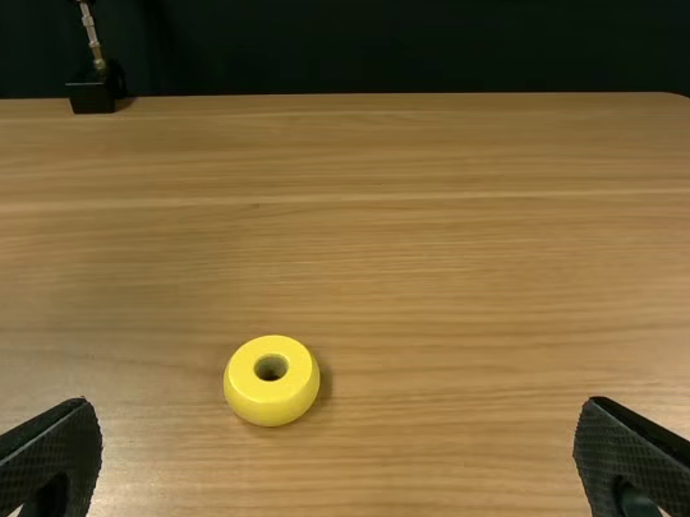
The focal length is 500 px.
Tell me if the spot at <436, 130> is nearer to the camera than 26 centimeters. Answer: No
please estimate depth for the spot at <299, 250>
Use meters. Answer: 0.357 meters
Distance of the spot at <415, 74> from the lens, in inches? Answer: 26.0 inches
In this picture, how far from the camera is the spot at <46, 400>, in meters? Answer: 0.258 meters
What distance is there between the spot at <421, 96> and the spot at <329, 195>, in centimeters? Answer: 24.4 centimeters
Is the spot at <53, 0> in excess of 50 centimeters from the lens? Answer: Yes
